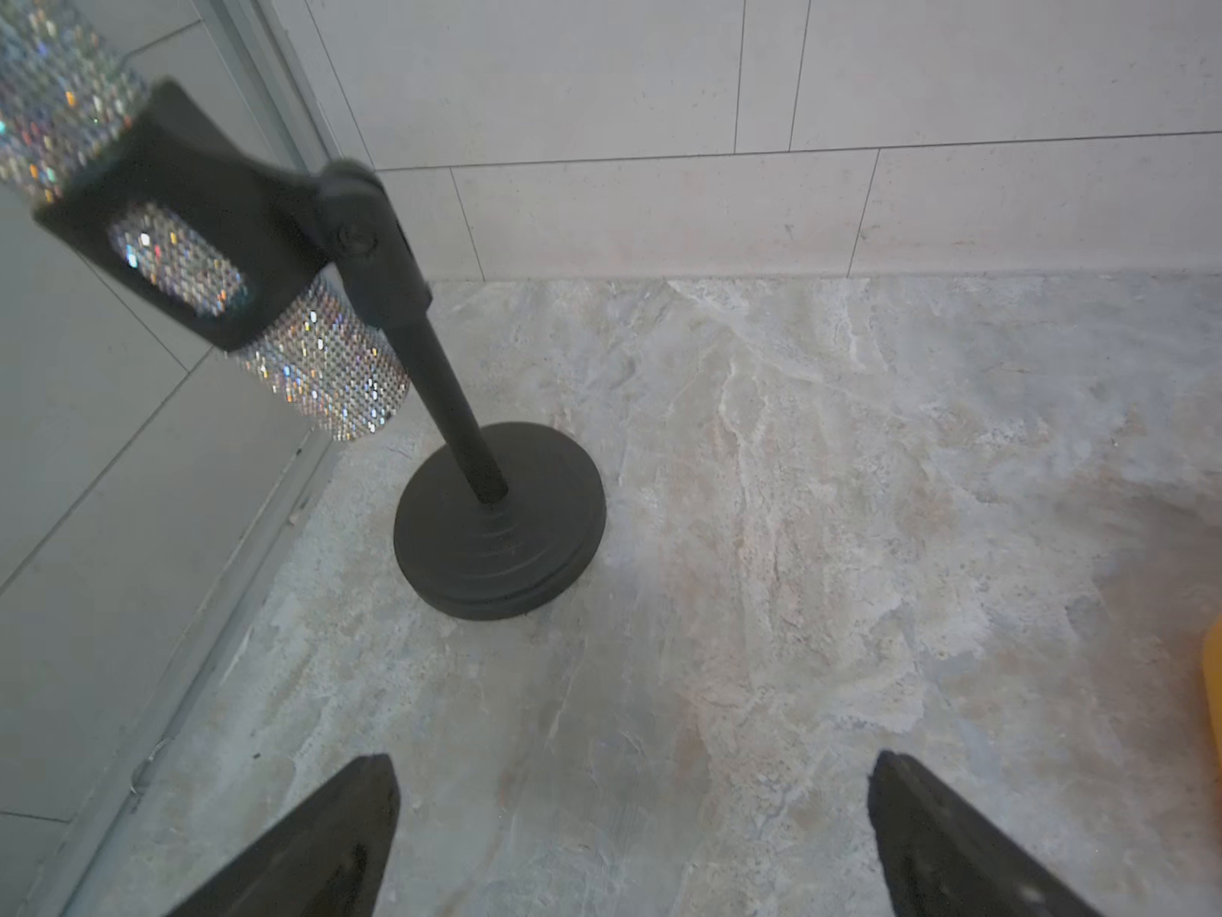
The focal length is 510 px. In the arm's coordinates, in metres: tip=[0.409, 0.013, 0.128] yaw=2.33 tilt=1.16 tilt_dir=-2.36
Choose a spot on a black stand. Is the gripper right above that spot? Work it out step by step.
Black stand: pixel (499, 539)
Spot straight below the gripper: (663, 845)
Offset right in the picture ≈ -0.073 m
Offset up in the picture ≈ 0.111 m
Picture right, in the arm's axes = (cos(yaw), sin(yaw)) = (cos(2.33), sin(2.33)) = (-0.688, 0.725)
Picture up, in the arm's axes = (-sin(yaw), cos(yaw)) = (-0.725, -0.688)
Move = offset right × picture right + offset up × picture up = -0.073 × (-0.688, 0.725) + 0.111 × (-0.725, -0.688) = (-0.030, -0.129) m
Goal = tip + move = (0.409, 0.013) + (-0.030, -0.129) = (0.379, -0.116) m
Distance to move = √((-0.030)² + (-0.129)²) = 0.132 m
Lined up (within 0.02 m)? 0.132 ≥ 0.02, so no
